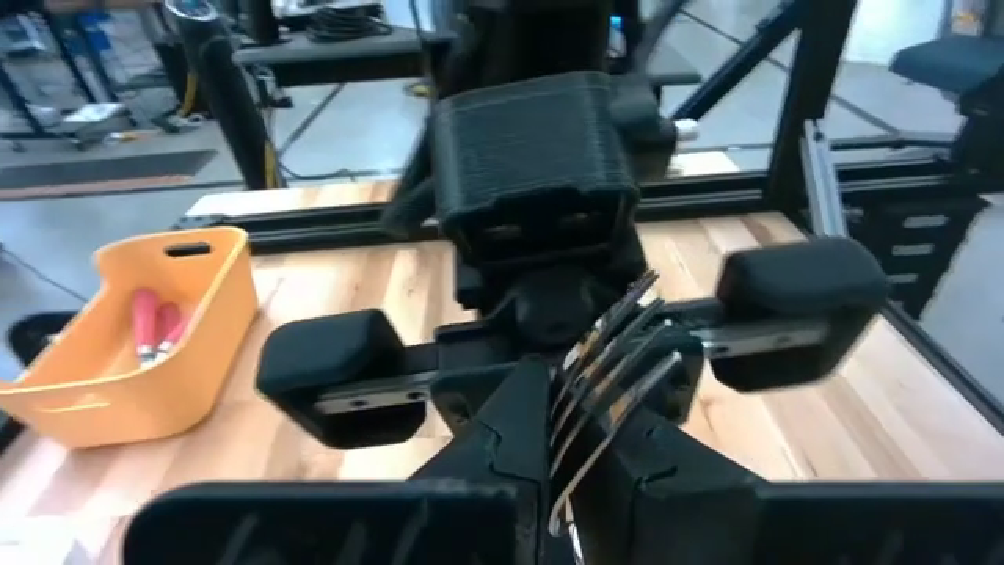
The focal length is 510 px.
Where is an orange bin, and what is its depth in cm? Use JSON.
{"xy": [91, 400], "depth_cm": 34.4}
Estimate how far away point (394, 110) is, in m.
3.61
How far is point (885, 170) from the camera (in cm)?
61.1
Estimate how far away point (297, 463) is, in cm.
36.4
